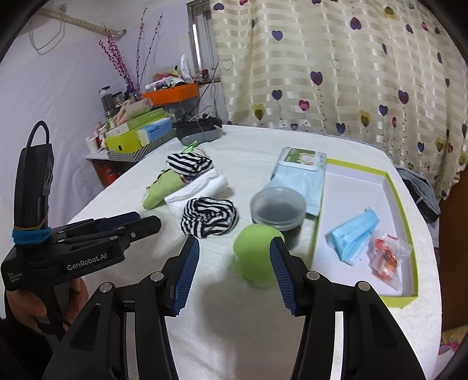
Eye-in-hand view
Ignore everything else; how wide is the lidded dark jar seen at (278, 208)?
6.9 cm
From where this photo was taken, how far away is the pale blue packet seen at (301, 172)?
24.8 cm
